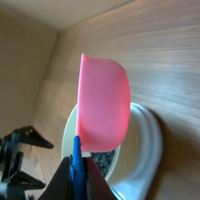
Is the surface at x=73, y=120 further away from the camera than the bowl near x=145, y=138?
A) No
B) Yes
B)
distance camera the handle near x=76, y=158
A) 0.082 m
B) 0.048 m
A)
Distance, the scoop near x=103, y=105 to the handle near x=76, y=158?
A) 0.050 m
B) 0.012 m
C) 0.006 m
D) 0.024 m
A)
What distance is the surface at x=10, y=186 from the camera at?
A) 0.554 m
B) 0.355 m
B)
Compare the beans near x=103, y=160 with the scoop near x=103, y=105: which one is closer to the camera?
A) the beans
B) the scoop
B)
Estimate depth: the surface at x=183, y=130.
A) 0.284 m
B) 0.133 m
A)
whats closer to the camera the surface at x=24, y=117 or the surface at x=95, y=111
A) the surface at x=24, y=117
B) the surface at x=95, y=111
B)
